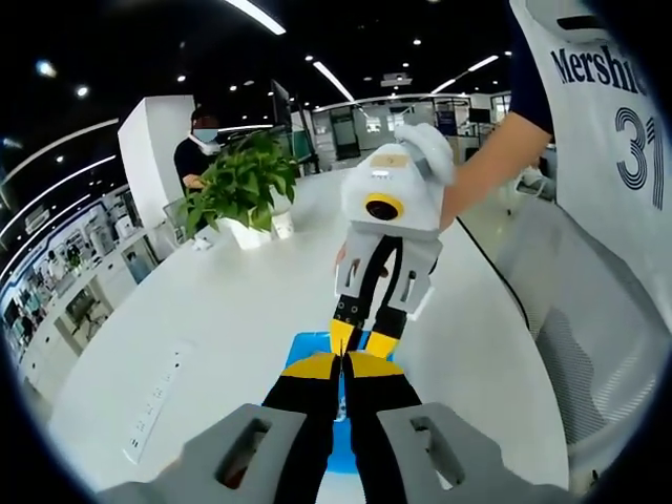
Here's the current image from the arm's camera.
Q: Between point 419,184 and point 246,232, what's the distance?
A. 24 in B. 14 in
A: A. 24 in
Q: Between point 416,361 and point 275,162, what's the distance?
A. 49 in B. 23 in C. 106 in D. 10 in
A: B. 23 in
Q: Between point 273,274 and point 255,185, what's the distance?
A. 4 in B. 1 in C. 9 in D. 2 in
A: C. 9 in
